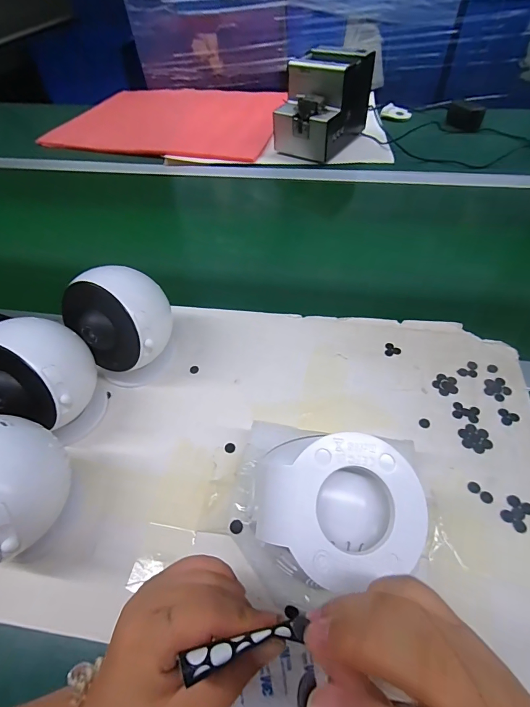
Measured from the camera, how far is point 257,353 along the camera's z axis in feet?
1.38

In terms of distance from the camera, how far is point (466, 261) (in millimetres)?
985

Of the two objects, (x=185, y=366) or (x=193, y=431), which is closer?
(x=193, y=431)

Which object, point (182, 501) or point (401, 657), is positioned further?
point (182, 501)

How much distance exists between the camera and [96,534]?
1.030 feet

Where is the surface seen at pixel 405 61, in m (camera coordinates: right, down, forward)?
(0.363, -0.755, 0.915)

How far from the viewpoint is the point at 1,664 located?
270 mm

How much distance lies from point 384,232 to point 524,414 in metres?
0.85

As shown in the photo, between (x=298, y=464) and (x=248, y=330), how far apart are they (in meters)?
0.25

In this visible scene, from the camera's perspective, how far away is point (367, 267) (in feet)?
3.70

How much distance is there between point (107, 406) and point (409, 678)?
356 mm

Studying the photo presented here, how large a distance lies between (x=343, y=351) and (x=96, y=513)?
11.99 inches

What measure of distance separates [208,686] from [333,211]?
118.7 cm

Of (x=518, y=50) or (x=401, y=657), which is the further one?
(x=518, y=50)

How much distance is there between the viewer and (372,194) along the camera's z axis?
1069mm

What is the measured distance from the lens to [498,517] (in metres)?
0.31

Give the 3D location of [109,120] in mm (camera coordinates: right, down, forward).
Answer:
(-424, -636, 965)

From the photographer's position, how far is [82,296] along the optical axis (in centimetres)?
34.0

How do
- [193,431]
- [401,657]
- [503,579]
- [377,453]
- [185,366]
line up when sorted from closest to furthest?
[401,657] → [377,453] → [503,579] → [193,431] → [185,366]

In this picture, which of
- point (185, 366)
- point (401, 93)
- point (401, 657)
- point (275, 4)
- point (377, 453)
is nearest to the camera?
point (401, 657)

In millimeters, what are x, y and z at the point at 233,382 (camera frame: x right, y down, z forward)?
(-36, 33, 403)

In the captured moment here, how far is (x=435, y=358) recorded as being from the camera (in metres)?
0.41

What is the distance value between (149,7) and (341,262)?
85.2 centimetres
